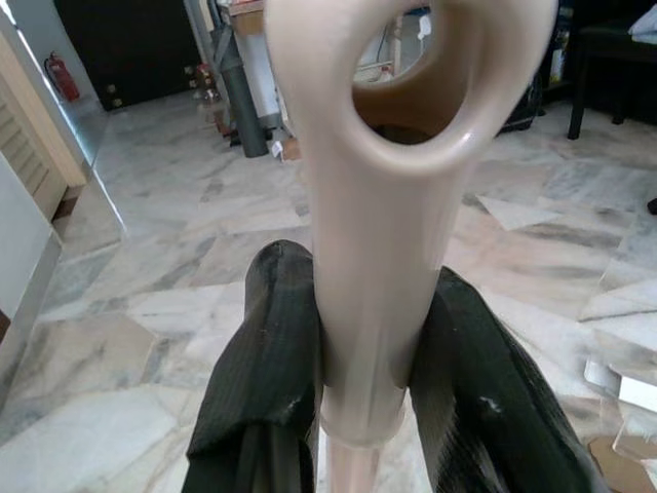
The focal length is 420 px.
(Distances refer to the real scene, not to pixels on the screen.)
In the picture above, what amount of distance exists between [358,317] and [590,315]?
1134 millimetres

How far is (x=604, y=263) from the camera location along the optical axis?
1137mm

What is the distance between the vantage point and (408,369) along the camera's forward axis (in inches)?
3.20

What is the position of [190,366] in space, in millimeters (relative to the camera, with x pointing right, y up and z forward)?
(-357, -314, 1074)

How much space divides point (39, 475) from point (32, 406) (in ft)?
0.72

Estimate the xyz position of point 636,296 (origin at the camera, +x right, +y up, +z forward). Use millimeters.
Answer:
(761, -129, 1026)

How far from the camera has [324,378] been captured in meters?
0.08

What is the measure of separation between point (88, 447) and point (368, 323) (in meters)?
1.11

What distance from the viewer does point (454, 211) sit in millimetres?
62

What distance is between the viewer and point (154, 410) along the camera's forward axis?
98.0 centimetres

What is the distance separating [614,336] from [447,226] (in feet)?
3.62

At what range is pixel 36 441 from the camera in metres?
0.97

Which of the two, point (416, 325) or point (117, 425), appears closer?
point (416, 325)

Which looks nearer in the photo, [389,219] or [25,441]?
[389,219]

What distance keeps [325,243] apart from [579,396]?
3.229 feet

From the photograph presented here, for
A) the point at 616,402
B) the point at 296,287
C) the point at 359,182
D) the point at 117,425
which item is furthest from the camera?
the point at 117,425

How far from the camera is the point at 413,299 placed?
6.8 cm

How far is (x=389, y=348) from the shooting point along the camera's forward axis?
74 mm

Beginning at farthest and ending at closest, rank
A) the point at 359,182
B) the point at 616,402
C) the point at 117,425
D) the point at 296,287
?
the point at 117,425, the point at 616,402, the point at 296,287, the point at 359,182

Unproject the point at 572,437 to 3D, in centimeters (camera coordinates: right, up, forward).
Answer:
(3.5, -2.7, 5.9)

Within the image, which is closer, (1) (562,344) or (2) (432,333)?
(2) (432,333)

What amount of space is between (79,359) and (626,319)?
1.41 meters

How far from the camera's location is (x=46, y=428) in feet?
3.25
